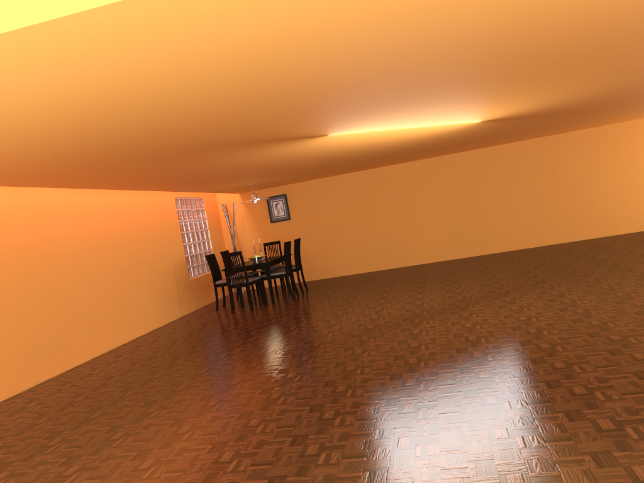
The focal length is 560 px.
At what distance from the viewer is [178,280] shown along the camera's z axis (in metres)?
8.01

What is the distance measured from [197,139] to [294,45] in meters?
1.81

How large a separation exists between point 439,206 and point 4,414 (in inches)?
271

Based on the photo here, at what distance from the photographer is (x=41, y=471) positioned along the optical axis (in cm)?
287

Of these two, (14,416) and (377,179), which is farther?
(377,179)

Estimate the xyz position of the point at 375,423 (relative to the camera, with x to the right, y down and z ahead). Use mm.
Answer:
(264, 895, 2741)

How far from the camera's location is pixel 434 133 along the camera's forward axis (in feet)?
19.0

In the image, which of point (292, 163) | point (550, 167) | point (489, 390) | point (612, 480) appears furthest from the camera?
point (550, 167)

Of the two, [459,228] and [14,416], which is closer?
[14,416]

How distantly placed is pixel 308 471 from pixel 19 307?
12.2ft

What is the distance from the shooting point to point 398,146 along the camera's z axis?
6.49m

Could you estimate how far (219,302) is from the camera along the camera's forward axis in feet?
28.9

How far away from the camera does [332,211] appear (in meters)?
9.55

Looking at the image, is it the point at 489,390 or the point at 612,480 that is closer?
the point at 612,480

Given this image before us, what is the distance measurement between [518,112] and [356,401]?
3.52 m

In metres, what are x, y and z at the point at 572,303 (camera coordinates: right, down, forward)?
(2.06, 0.51, 4.58)

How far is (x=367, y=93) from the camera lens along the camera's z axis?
327cm

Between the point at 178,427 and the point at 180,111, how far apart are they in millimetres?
1763

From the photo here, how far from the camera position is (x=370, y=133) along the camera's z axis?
198 inches

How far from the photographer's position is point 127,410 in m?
3.70

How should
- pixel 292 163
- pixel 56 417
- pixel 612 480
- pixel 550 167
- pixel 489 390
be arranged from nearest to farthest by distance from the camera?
pixel 612 480 < pixel 489 390 < pixel 56 417 < pixel 292 163 < pixel 550 167

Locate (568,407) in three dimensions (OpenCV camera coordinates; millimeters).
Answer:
(1122, 755, 2542)

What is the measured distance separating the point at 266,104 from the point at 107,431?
7.03 feet
